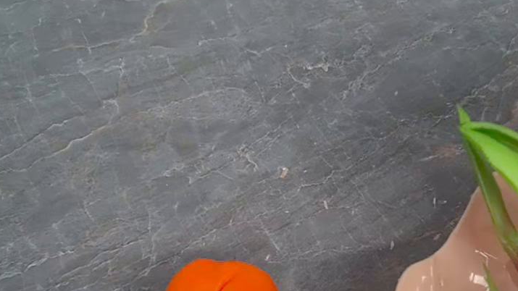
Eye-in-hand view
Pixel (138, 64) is 0 millimeters above the table.
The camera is 295 millimeters above the table.
